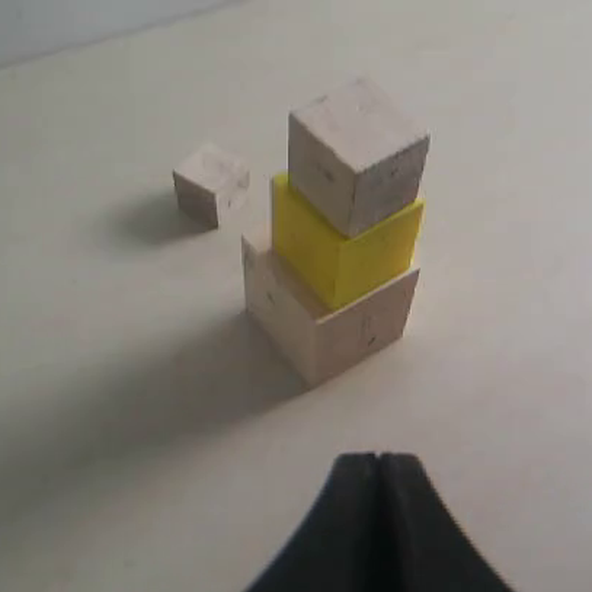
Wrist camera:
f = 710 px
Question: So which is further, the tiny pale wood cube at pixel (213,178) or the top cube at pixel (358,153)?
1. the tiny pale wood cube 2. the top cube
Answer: 1.

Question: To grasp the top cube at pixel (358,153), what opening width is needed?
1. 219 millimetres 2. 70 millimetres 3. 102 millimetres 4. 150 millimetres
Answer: 2.

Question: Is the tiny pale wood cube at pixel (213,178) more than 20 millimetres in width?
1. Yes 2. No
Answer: 1.

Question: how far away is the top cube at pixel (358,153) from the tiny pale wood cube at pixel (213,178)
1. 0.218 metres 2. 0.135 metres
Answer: 1.

